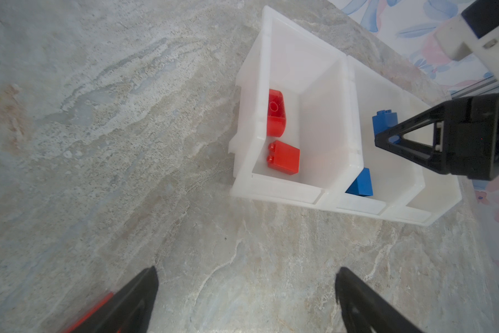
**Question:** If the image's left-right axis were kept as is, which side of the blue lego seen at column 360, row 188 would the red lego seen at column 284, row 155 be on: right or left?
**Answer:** Left.

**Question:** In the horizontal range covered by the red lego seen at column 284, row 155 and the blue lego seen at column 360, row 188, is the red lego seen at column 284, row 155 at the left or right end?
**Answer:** Left.

